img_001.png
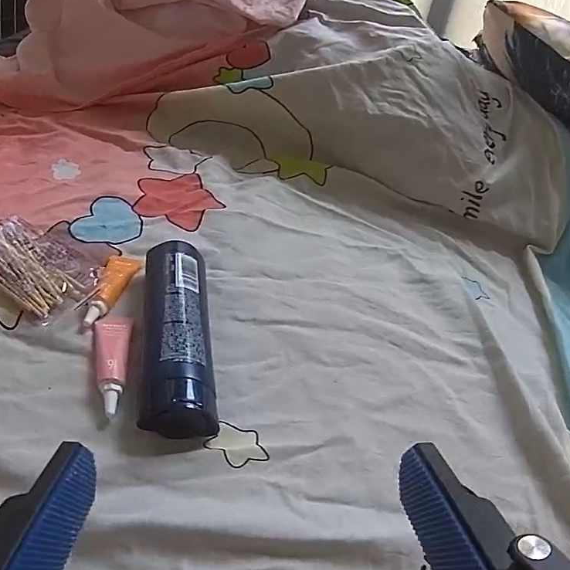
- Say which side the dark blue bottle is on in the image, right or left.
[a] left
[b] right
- a
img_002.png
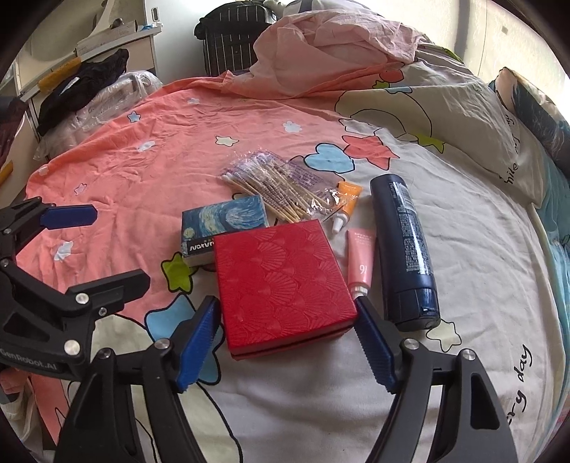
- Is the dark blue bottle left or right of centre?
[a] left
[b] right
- b
